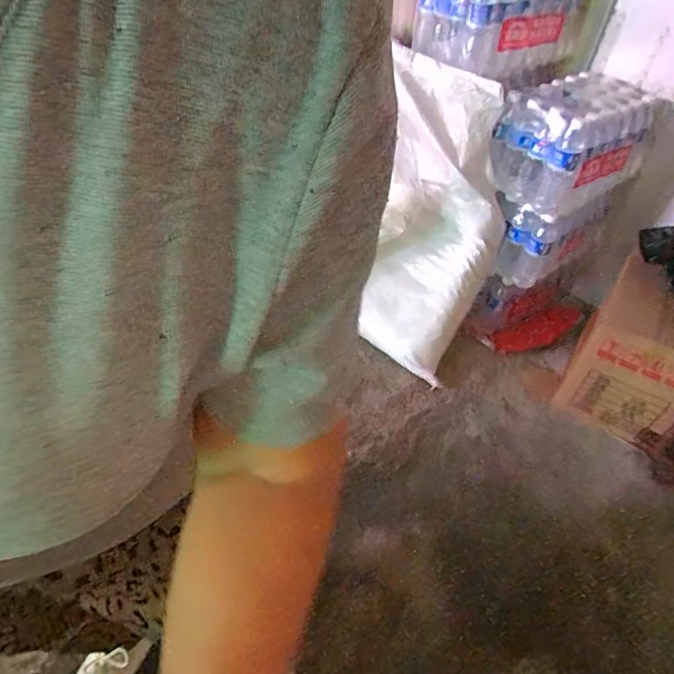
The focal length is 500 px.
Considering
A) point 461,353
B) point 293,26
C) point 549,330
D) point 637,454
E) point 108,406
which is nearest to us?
point 293,26

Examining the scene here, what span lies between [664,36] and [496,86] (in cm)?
45.8

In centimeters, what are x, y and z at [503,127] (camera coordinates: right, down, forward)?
(43.0, -54.3, 128.1)

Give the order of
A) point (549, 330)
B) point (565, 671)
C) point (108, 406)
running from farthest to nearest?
point (549, 330)
point (565, 671)
point (108, 406)

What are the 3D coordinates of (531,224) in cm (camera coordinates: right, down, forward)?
(53.6, -31.0, 136.3)

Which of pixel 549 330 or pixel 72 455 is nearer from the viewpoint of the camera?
pixel 72 455

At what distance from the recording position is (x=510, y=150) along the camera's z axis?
129.5 cm

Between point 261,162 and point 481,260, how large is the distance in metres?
1.247

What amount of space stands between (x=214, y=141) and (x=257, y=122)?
0.049 feet

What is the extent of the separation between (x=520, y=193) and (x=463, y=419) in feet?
2.117

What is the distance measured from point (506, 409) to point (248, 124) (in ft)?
4.910

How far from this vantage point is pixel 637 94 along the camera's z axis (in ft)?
4.349

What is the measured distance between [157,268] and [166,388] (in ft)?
0.162

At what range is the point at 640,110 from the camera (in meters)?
1.312

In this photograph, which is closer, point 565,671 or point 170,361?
point 170,361

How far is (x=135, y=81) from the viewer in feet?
0.451

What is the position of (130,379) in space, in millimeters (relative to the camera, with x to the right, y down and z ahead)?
(-74, 15, 178)

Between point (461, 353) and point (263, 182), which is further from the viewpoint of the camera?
point (461, 353)

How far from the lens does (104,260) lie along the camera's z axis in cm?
15.2

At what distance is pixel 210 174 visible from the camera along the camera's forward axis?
0.158m

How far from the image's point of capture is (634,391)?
51.06 inches

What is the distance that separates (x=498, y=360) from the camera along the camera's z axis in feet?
5.174

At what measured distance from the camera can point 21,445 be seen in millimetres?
165
